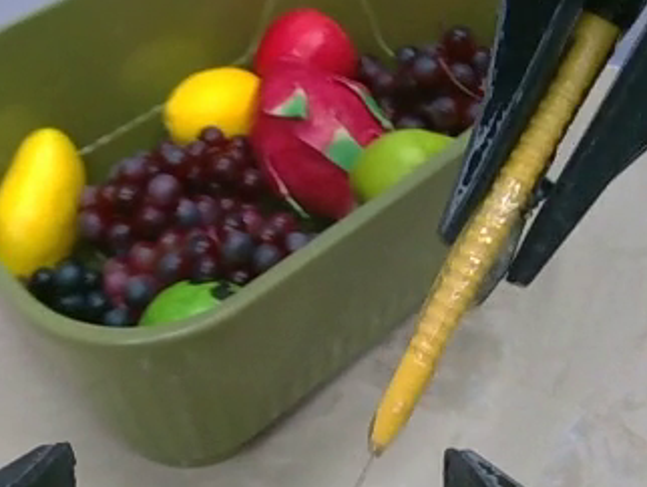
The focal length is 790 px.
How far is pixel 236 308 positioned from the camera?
342mm

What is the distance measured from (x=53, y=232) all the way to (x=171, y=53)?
17.5 centimetres

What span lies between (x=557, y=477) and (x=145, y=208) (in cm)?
30.2

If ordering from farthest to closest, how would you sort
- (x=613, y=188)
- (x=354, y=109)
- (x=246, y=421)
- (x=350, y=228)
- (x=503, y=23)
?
(x=613, y=188)
(x=354, y=109)
(x=246, y=421)
(x=350, y=228)
(x=503, y=23)

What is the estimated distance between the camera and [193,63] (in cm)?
61.5

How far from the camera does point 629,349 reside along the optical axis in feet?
1.72

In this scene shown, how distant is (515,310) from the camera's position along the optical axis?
54.8 cm

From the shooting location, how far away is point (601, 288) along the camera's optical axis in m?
0.56

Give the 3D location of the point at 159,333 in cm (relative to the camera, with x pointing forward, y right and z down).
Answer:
(33.1, -7.0, 3.8)

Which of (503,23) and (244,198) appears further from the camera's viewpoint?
(244,198)

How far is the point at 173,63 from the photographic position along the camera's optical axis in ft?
1.98

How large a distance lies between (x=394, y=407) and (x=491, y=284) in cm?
3.7

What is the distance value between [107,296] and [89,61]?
0.576 ft

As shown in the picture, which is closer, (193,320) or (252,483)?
(193,320)

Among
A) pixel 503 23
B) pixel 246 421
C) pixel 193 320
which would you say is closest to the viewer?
pixel 503 23

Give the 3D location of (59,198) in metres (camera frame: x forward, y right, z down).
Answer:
(0.508, -0.171, -0.029)

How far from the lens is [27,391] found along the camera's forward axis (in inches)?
20.04

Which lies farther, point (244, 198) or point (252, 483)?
point (244, 198)

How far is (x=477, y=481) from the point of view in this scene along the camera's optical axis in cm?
12.1

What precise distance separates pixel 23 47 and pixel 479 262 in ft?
1.38

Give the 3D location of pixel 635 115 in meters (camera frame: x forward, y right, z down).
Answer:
(0.159, 0.061, -0.025)

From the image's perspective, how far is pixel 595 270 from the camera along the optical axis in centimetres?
57.2

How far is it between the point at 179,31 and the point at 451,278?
0.46 metres
